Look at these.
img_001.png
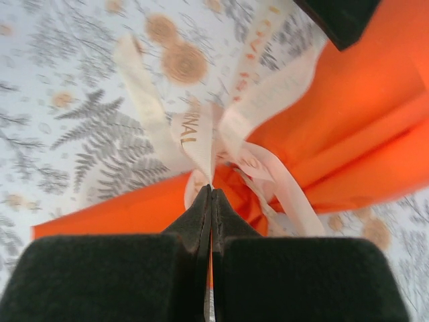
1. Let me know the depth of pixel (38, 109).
Approximately 234 millimetres
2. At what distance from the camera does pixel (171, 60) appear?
Approximately 269 millimetres
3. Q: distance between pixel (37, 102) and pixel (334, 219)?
Approximately 321 millimetres
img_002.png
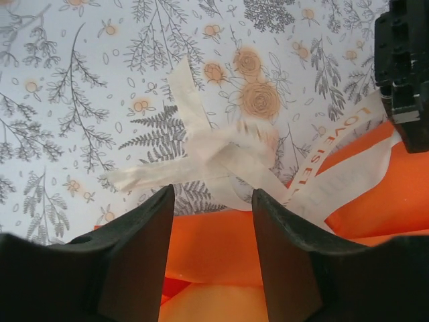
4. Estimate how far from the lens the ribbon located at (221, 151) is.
Approximately 265 millimetres
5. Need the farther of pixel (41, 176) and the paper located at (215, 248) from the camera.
Pixel (41, 176)
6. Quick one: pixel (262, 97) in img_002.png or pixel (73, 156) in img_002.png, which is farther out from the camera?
Pixel (262, 97) in img_002.png
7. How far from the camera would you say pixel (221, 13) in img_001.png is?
Approximately 289 millimetres
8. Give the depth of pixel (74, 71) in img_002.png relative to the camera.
Approximately 243 millimetres
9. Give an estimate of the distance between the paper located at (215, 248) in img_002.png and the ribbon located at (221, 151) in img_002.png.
Approximately 100 millimetres
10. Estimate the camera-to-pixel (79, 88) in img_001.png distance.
Approximately 245 millimetres
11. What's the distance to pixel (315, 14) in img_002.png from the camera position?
Approximately 301 millimetres
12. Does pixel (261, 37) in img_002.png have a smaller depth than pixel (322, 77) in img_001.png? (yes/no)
No
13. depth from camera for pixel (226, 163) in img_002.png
Approximately 266 millimetres
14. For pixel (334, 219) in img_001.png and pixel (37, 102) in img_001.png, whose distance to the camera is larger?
Pixel (334, 219) in img_001.png
